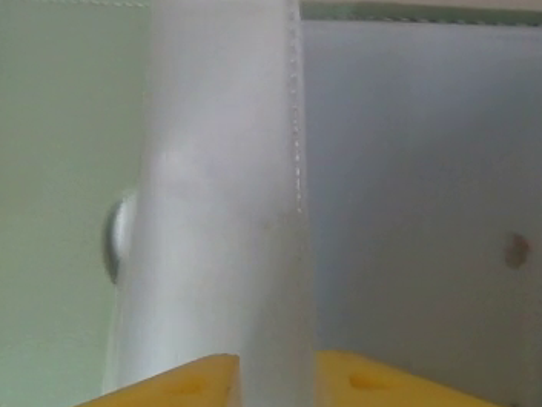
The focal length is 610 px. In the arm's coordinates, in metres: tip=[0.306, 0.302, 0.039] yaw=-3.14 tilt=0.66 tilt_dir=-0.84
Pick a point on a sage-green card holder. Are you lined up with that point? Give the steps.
Sage-green card holder: at (54, 99)
Spot straight below the gripper: (289, 375)
Error right in the image ≈ -0.067 m
Error up in the image ≈ 0.050 m
Image right, in the arm's axes = (cos(yaw), sin(yaw)) = (cos(-3.14), sin(-3.14)) = (-1.000, -0.002)
Image up, in the arm's axes = (-sin(yaw), cos(yaw)) = (0.002, -1.000)
Move = error right · image right + error up · image up = -0.067 · (-1.000, -0.002) + 0.050 · (0.002, -1.000) = (0.067, -0.050) m
New position = tip + move = (0.306, 0.302) + (0.067, -0.050) = (0.373, 0.252) m
Length of the move = √(0.067² + (-0.050)²) = 0.084 m
Lined up (within 0.02 m)? 0.084 ≥ 0.02, so no
